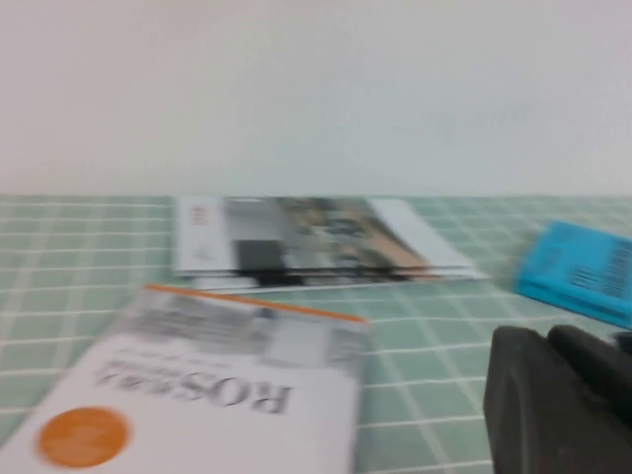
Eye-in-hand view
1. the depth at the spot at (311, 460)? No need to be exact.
Roughly 34 cm.
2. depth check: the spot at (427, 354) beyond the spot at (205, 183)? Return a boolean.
false
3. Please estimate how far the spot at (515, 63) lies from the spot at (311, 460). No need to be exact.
~62 cm
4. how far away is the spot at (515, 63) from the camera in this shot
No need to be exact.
77 cm.
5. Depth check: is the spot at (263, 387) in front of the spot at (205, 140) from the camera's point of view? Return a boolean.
true
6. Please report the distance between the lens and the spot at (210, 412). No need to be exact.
The camera is 37 cm from the spot at (210, 412).
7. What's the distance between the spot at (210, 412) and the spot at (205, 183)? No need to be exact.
I'd say 42 cm.
